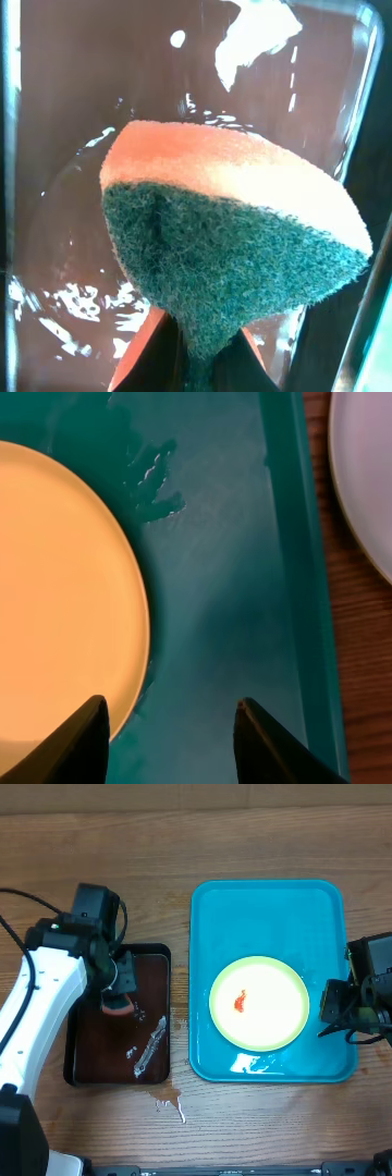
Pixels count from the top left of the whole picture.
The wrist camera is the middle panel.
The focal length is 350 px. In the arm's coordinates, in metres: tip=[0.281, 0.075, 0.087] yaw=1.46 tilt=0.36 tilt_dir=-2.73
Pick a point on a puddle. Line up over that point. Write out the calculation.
Puddle: pixel (145, 468)
Where the gripper would land: (203, 633)
Gap right in the image ≈ -0.032 m
Gap up in the image ≈ 0.085 m
Image right, in the arm's axes = (cos(yaw), sin(yaw)) = (cos(1.46), sin(1.46)) = (0.111, 0.994)
Image up, in the arm's axes = (-sin(yaw), cos(yaw)) = (-0.994, 0.111)
Move = gap right × image right + gap up × image up = -0.032 × (0.111, 0.994) + 0.085 × (-0.994, 0.111) = (-0.088, -0.022) m
New position = tip + move = (0.281, 0.075) + (-0.088, -0.022) = (0.193, 0.053) m
Length of the move = √((-0.088)² + (-0.022)²) = 0.091 m
Lined up already (within 0.02 m)? 0.091 ≥ 0.02, so no
